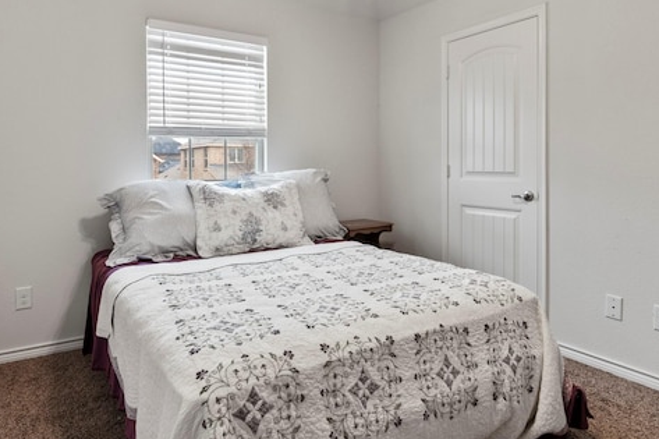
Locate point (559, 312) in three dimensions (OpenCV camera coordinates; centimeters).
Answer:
(136, 55, 277)

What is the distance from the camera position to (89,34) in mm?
2636

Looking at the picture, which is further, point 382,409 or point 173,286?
point 173,286

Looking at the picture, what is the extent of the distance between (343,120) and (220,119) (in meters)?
1.07

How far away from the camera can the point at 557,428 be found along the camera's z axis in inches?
69.2

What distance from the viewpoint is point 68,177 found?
264cm

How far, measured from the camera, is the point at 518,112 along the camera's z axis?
287cm

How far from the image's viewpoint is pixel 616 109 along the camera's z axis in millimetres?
2414

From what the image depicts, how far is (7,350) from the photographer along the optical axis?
2.56 meters

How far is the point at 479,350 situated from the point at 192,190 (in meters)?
1.76

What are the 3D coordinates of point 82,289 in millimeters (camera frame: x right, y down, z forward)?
(-1504, 421, 2754)

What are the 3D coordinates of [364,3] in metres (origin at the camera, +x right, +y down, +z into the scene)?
(0.29, -1.78, 3.65)

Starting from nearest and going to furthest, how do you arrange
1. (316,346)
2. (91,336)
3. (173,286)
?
(316,346) → (173,286) → (91,336)

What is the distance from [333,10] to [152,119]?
1.72 m

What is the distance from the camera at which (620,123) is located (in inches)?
94.6

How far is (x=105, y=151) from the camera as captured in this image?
274 cm

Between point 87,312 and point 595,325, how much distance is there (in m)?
2.96

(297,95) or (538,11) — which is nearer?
(538,11)

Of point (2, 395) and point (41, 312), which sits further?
point (41, 312)

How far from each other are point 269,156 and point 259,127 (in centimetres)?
23

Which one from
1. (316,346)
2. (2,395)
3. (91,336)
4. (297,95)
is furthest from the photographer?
(297,95)

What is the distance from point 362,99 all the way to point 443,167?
978 millimetres

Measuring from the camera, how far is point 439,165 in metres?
3.42
